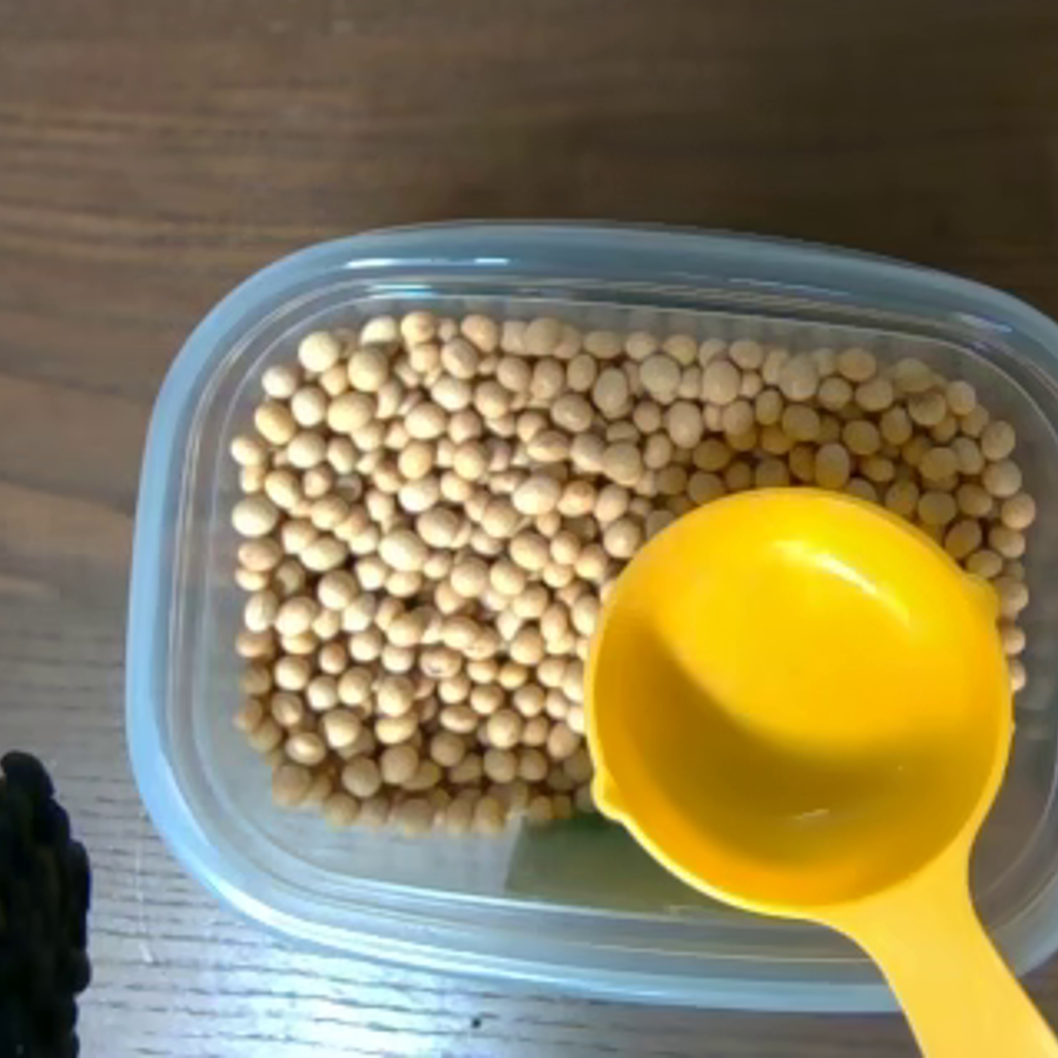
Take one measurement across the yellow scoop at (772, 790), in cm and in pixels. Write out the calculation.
True size ≈ 6.1 cm
Edges: (608, 814), (1005, 758)
Size in the image = √((1005 − 608)² + (814 − 758)²) = 401 px
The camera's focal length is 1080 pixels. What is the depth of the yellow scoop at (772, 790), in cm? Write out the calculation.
Distance = focal length × true size ÷ size in the image = 1080 × 6.1 ÷ 401 = 16.4 cm
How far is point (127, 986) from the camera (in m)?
0.246
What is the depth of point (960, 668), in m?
0.164
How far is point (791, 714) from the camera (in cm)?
17.6
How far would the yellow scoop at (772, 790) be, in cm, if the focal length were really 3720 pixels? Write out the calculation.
Distance = focal length × true size ÷ size in the image = 3720 × 6.1 ÷ 401 = 56.6 cm
